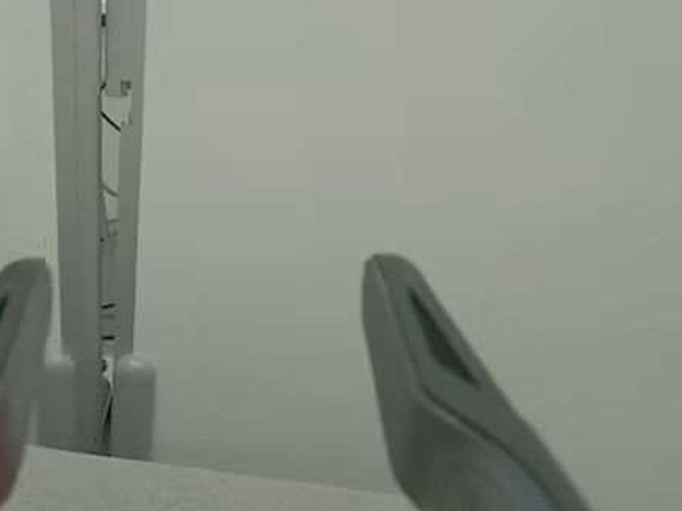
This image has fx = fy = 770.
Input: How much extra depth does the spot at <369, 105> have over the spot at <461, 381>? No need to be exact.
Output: 508 mm
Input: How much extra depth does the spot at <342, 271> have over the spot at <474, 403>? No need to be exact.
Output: 588 mm
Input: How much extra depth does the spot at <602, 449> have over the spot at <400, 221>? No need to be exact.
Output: 122 mm
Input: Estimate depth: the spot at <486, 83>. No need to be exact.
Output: 591 mm
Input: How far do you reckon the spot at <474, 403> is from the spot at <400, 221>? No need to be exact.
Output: 567 mm
